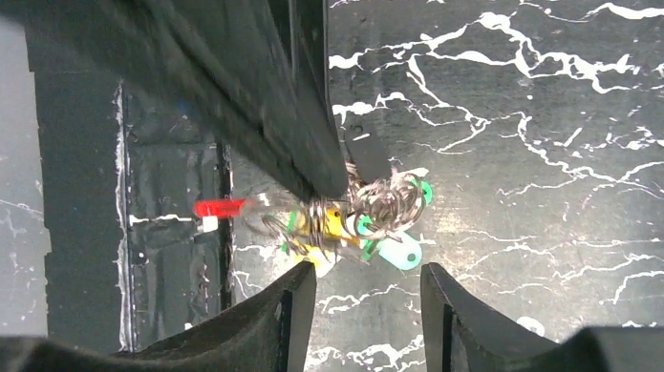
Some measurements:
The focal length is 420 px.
How far must the end effector move forward until its tips are level with the black tag, in centimeters? 14 cm
Hey, is the hand aimed at the black tag to within about 3 cm? (Y/N) N
